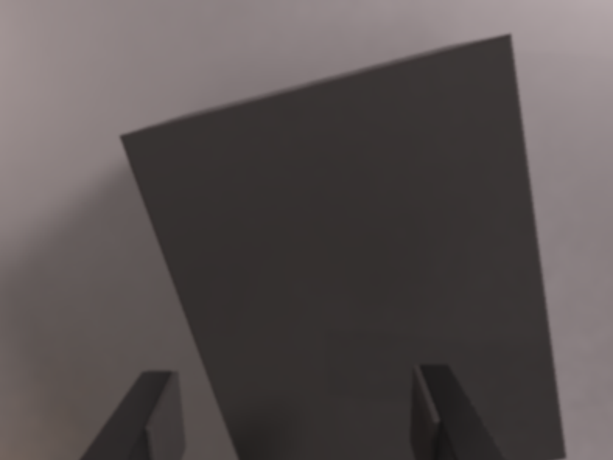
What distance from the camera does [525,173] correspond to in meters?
0.13

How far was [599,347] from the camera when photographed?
0.726 feet

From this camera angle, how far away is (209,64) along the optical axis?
0.646ft

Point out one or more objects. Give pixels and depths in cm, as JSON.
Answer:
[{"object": "box", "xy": [358, 268], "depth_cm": 14.2}]

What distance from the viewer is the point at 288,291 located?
14.5cm

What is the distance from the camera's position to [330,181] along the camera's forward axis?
0.14 meters

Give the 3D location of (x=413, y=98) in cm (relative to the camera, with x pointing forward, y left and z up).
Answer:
(13.1, -2.5, 3.1)

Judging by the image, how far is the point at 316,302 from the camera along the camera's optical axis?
14.5 cm

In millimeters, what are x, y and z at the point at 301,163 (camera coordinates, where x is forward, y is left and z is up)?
(136, 1, 16)

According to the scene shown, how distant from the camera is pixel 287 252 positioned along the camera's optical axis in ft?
0.47

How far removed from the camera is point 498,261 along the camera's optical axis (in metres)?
0.14
